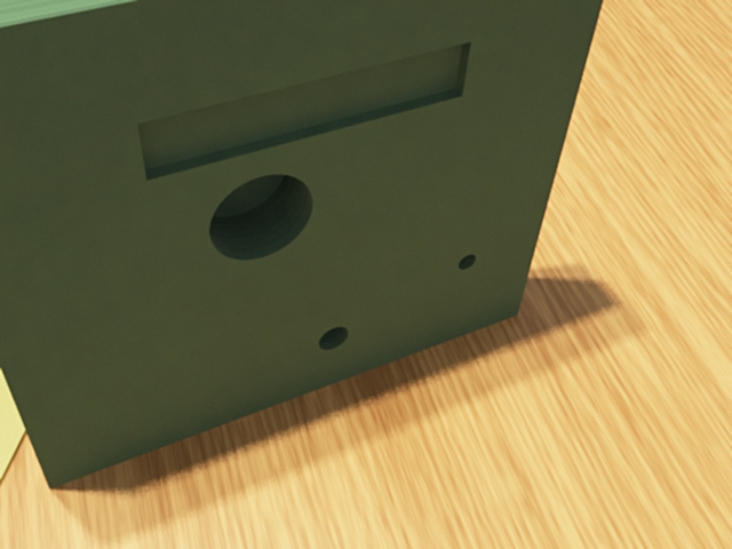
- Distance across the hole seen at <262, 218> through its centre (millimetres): 28
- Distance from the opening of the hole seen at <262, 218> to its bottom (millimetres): 18
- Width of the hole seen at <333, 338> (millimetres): 10
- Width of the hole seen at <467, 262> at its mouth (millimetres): 6
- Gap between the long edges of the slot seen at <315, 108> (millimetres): 16
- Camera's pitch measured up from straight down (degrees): 43
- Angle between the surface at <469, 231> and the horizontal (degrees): 90
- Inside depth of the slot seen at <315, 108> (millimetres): 4
